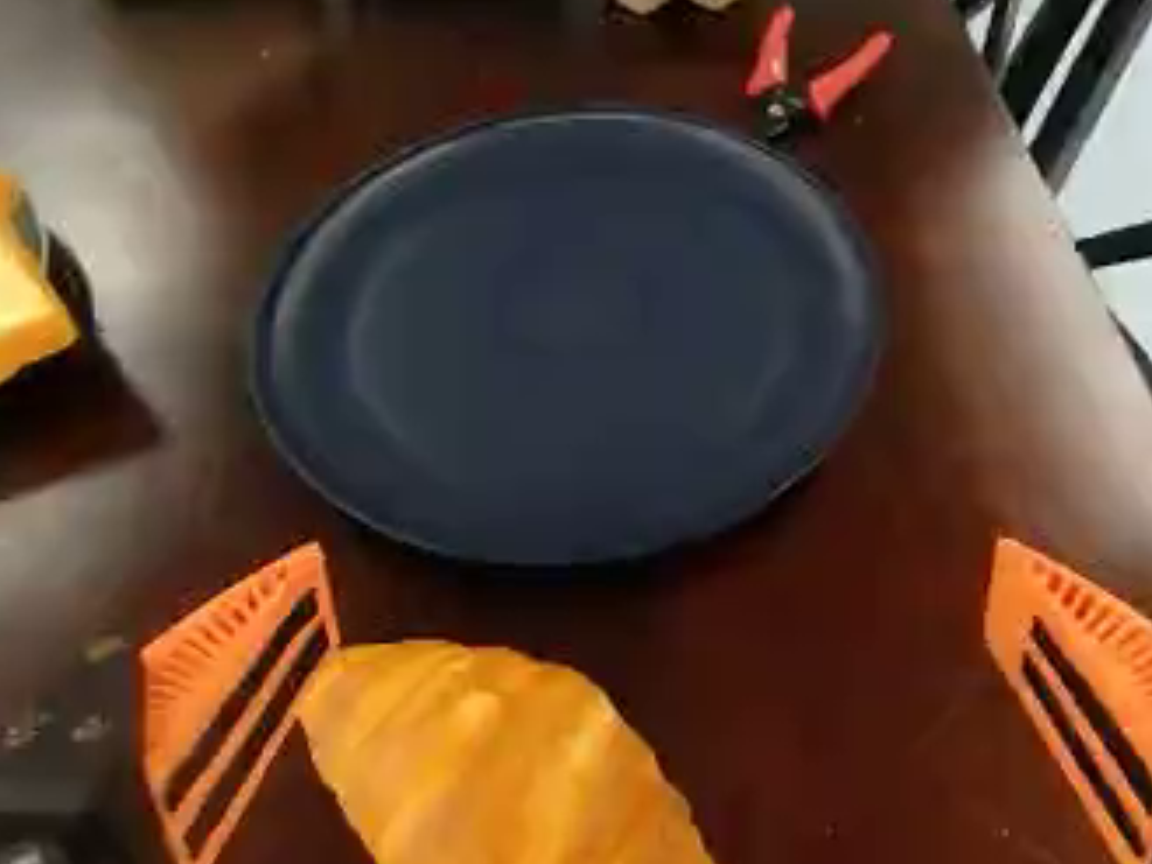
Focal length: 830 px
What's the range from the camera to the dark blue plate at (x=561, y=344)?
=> 14.0 inches
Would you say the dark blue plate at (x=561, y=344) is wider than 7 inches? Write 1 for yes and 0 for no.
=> 1
